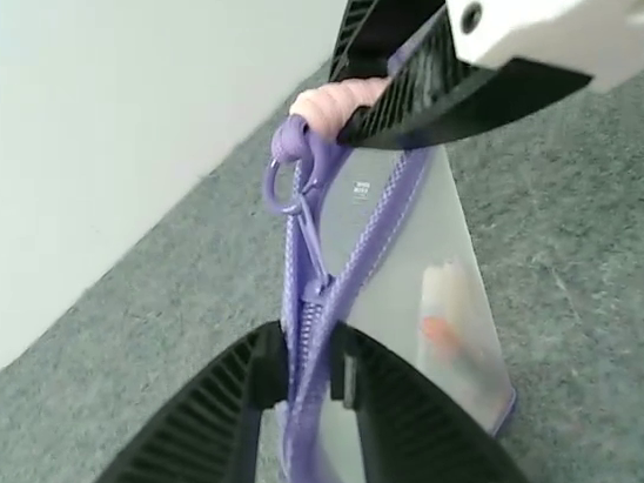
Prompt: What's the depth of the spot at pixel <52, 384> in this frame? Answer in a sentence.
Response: From the viewpoint of this photo, the spot at pixel <52, 384> is 0.414 metres away.

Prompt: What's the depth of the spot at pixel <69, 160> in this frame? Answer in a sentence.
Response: From the viewpoint of this photo, the spot at pixel <69, 160> is 0.480 metres away.

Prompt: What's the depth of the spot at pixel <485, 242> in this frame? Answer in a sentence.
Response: From the viewpoint of this photo, the spot at pixel <485, 242> is 0.314 metres away.

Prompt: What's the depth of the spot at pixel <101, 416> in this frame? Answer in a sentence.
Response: From the viewpoint of this photo, the spot at pixel <101, 416> is 0.390 metres away.

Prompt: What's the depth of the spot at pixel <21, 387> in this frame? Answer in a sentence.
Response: From the viewpoint of this photo, the spot at pixel <21, 387> is 0.420 metres away.

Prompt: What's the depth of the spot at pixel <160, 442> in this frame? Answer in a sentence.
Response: From the viewpoint of this photo, the spot at pixel <160, 442> is 0.093 metres away.

